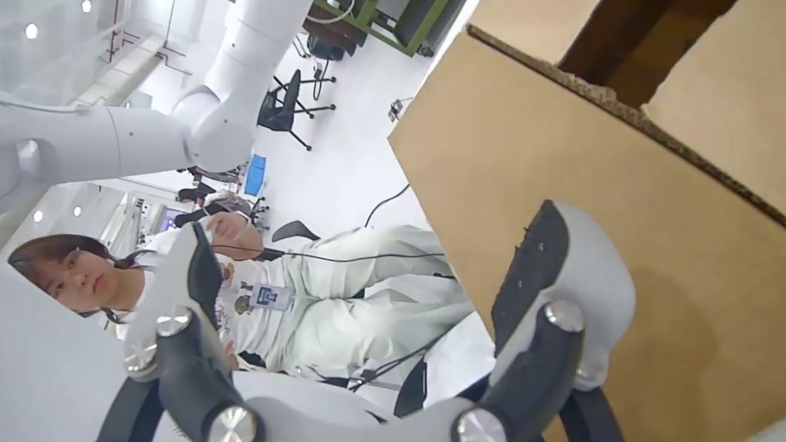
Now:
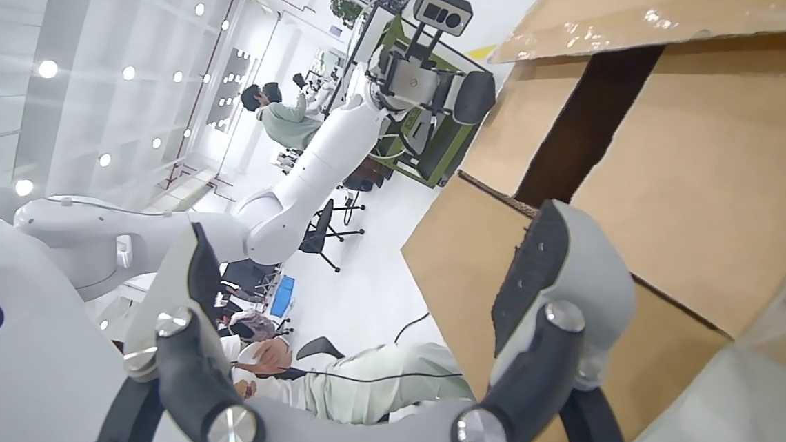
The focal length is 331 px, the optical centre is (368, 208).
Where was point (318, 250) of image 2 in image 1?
[288, 128]
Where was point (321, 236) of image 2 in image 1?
[290, 112]
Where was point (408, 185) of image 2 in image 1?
[385, 52]
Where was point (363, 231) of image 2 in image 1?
[334, 106]
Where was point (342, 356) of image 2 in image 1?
[317, 238]
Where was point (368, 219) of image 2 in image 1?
[339, 93]
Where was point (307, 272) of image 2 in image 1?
[278, 150]
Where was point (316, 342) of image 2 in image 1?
[291, 226]
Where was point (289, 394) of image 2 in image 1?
[268, 273]
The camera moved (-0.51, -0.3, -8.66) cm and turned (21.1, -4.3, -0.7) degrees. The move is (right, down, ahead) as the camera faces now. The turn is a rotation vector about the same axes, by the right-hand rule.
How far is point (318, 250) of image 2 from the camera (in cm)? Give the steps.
Match in image 1: (288, 128)
Lens distortion: small
With the camera's turn undone = (288, 128) rotated by (-21.1, 4.3, 0.7) degrees = (316, 251)
Shift in x = 316 - 318 = -2 px, too small to triangulate
Depth ≈ 344.1 cm
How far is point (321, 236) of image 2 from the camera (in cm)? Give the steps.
Match in image 1: (290, 112)
Lens distortion: small
With the camera's turn undone = (290, 112) rotated by (-21.1, 4.3, 0.7) degrees = (319, 236)
Shift in x = 319 - 321 = -2 px, too small to triangulate
Depth ≈ 341.4 cm
